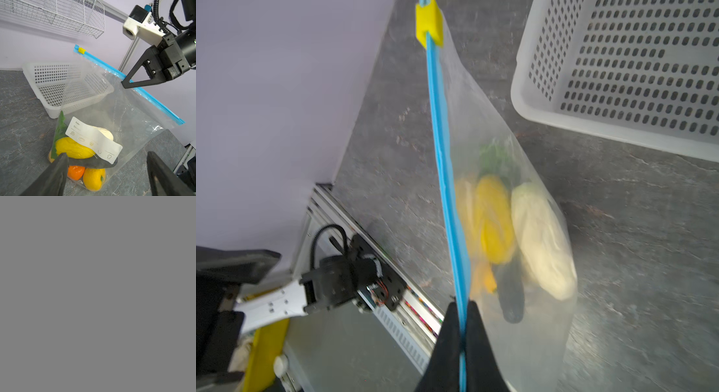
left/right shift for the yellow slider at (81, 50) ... Left by 4 cm
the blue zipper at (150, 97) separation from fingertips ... 17 cm
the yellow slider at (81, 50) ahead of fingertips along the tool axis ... 17 cm
